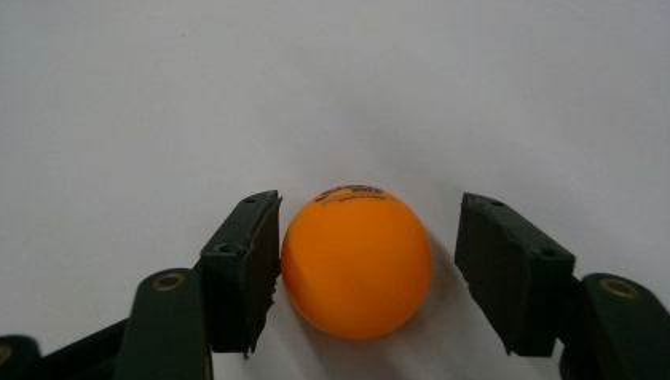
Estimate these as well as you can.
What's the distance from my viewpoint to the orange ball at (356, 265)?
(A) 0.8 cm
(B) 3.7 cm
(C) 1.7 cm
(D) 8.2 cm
D
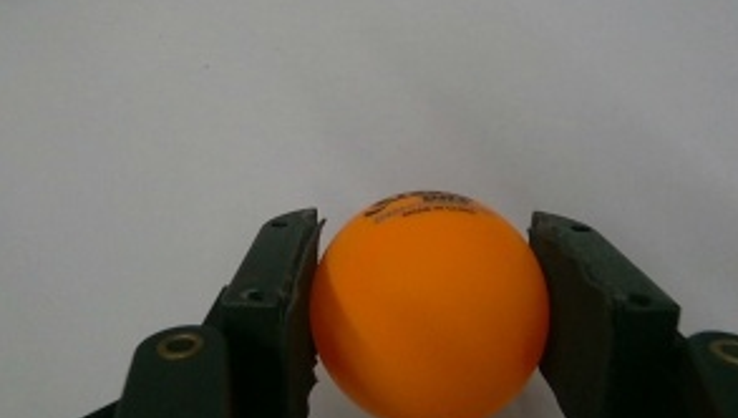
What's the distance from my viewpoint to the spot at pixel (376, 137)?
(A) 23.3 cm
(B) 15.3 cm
B
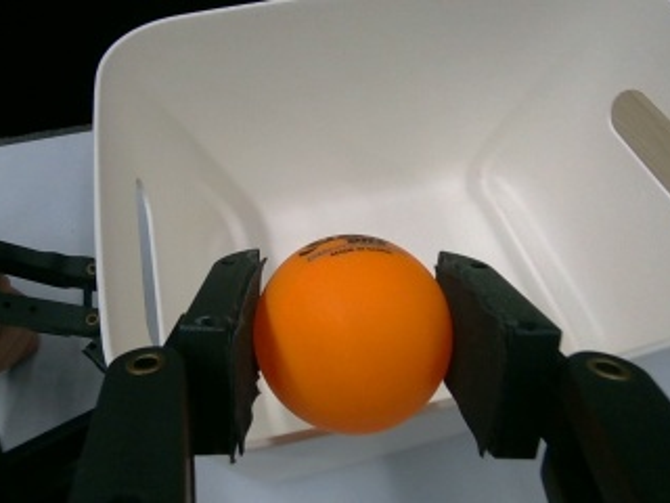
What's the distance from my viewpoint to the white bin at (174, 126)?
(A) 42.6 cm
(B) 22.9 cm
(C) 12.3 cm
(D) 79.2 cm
B
